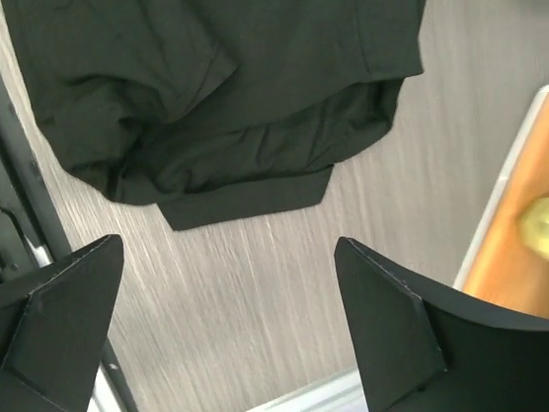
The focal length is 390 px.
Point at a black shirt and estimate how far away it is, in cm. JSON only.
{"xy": [203, 90], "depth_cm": 30.3}
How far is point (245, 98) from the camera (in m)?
0.344
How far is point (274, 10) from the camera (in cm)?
33.2
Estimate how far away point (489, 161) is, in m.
0.418
